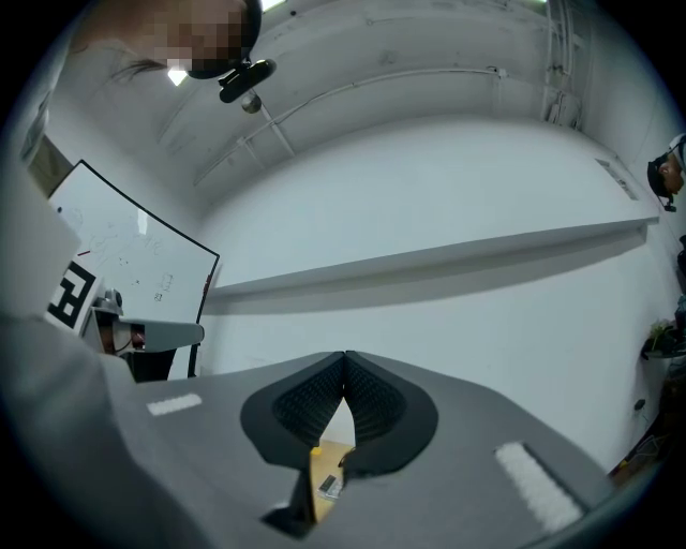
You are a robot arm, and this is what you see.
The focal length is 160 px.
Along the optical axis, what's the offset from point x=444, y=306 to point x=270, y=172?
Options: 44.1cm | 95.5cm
95.5cm
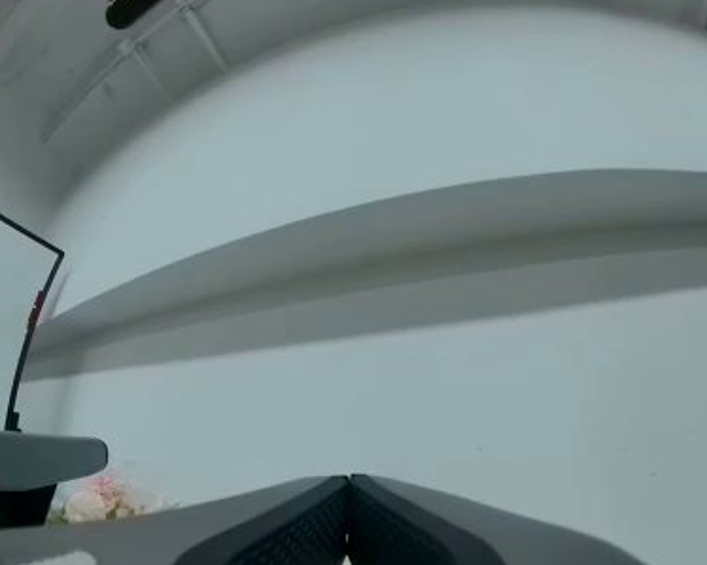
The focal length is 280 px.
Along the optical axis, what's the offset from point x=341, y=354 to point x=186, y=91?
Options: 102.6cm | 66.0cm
102.6cm
